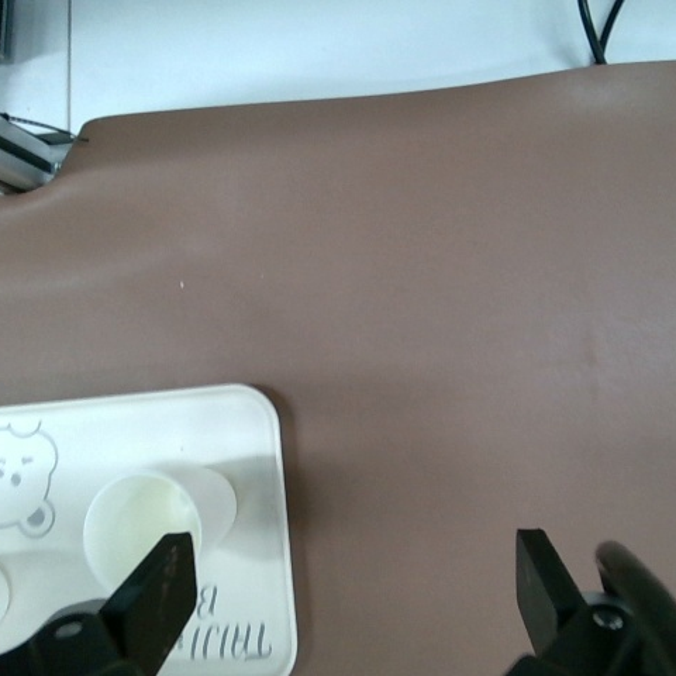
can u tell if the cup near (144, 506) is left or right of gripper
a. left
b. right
a. left
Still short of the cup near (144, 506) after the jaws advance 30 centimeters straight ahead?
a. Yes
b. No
b. No
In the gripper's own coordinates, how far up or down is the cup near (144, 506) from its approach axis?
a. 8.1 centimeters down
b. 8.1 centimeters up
a. 8.1 centimeters down
